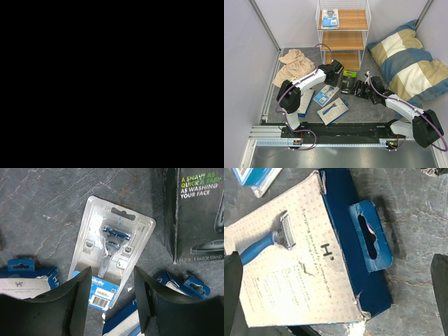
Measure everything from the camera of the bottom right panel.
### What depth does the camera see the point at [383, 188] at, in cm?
24.3 cm.

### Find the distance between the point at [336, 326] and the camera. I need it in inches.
That's 12.8 in.

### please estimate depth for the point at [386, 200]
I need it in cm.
The point at [386, 200] sits about 24.4 cm away.

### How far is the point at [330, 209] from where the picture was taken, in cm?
Its depth is about 24.2 cm.

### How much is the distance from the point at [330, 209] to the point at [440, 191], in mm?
Just about 77 mm.

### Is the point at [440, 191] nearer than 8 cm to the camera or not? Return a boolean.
false

